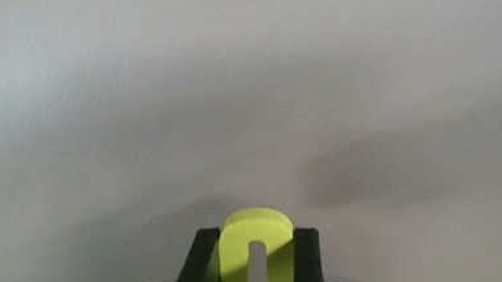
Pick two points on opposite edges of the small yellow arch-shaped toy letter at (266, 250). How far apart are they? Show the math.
True span ~ 2.2 cm
Endpoints: (219, 250), (293, 250)
Span in pixels = 293 - 219 = 74 px
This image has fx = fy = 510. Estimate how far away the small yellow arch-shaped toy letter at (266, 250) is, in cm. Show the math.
Depth = focal length * true span / span in pixels = 510 * 2.2 / 74 = 15.2 cm
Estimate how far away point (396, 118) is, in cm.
20.5
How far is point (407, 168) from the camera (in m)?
0.207
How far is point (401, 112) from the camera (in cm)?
20.4
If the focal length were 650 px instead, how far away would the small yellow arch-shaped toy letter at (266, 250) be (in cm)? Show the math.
Depth = focal length * true span / span in pixels = 650 * 2.2 / 74 = 19.3 cm
